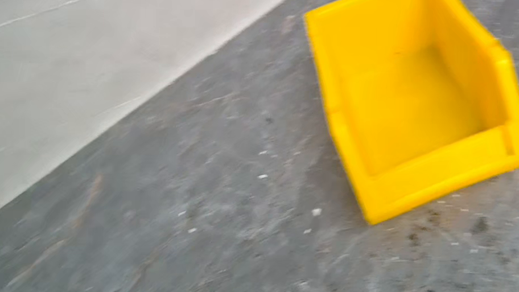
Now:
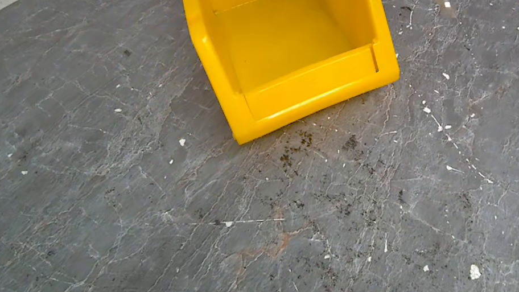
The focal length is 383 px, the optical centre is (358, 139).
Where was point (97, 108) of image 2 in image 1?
[247, 173]
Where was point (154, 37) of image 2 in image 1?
[291, 104]
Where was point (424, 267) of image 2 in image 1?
out of view
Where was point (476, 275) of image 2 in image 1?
out of view
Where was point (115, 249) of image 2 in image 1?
out of view
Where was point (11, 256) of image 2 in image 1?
out of view
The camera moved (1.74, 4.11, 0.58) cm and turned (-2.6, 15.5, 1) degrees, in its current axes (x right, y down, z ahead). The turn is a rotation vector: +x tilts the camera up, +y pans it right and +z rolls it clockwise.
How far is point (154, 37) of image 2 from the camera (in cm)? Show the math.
Same point in image 1: (291, 104)
Lens distortion: small, but non-square pixels can throw off triangulation
Estimated depth: about 36.4 cm
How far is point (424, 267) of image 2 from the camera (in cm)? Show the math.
Same point in image 1: out of view, so can't triangulate
Estimated depth: about 22.6 cm
